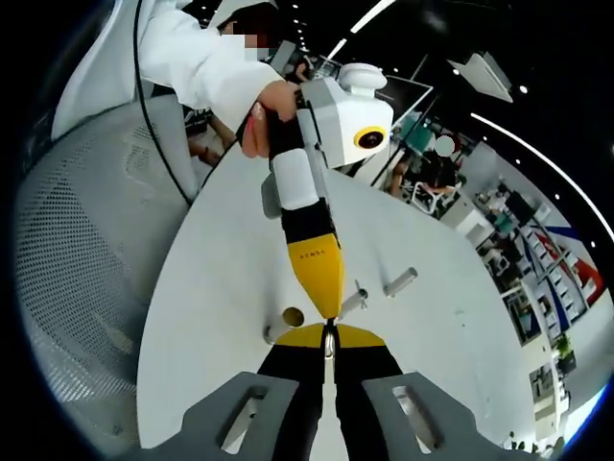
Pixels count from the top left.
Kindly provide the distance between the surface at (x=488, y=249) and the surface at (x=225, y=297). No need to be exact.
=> 4548 millimeters
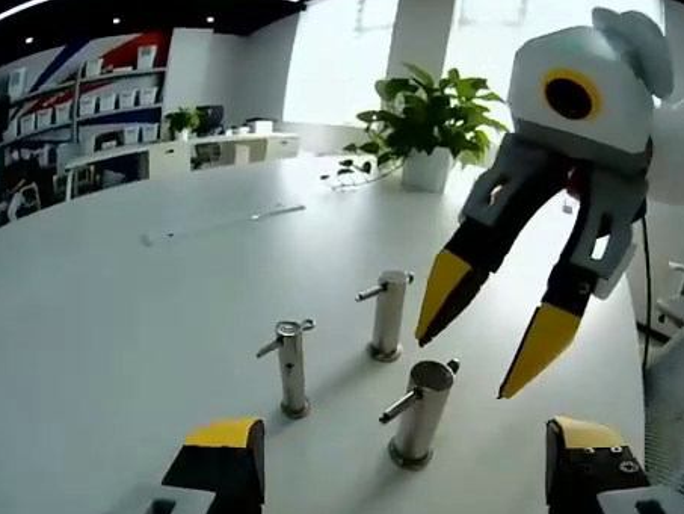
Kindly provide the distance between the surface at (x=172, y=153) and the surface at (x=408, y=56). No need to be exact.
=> 2280 millimeters
